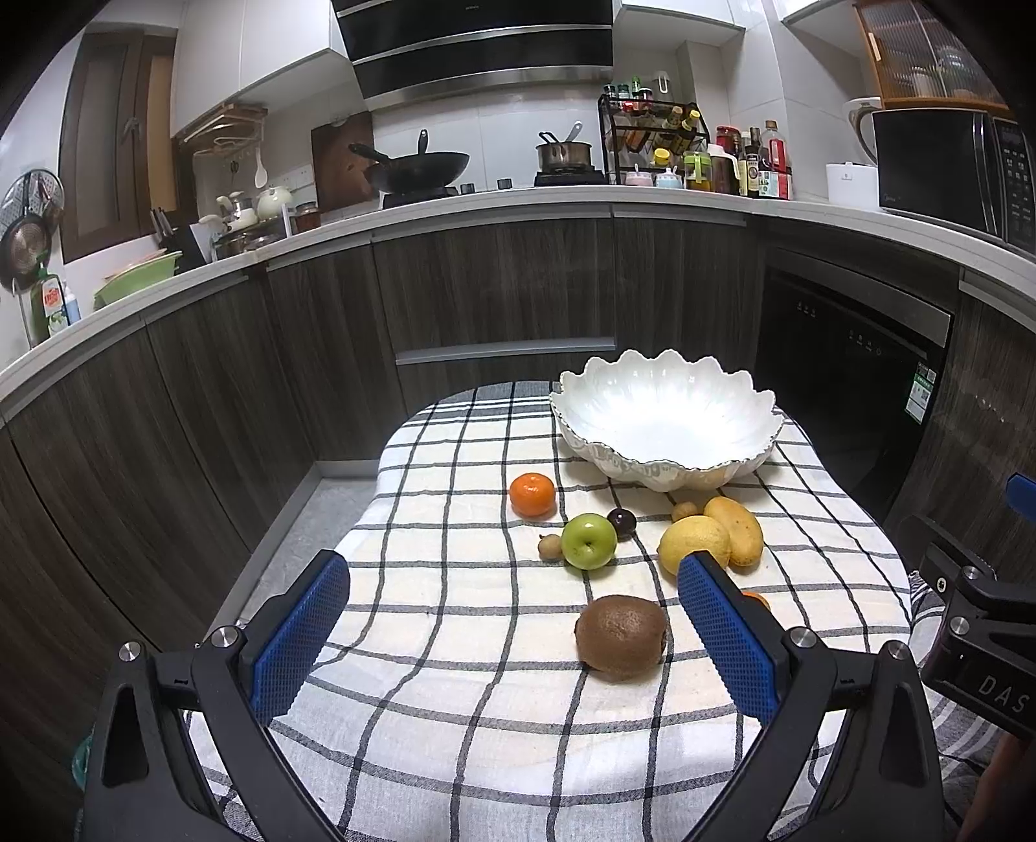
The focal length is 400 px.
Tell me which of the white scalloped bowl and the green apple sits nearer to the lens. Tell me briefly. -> It looks like the green apple is nearer.
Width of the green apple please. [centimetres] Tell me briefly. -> About 4.7 cm.
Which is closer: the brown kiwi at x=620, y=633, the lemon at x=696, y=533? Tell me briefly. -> The brown kiwi, by the look of it.
